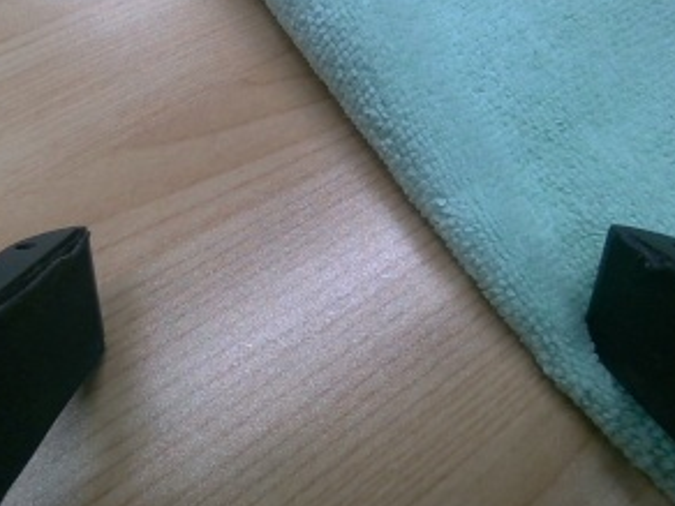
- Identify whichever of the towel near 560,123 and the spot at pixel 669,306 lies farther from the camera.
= towel near 560,123
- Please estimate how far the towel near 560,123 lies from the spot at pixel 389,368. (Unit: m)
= 0.060
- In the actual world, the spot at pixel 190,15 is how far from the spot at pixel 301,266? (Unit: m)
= 0.076
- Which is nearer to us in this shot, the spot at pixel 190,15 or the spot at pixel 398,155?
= spot at pixel 398,155
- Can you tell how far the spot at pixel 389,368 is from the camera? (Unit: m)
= 0.096
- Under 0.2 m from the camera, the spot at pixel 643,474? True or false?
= True
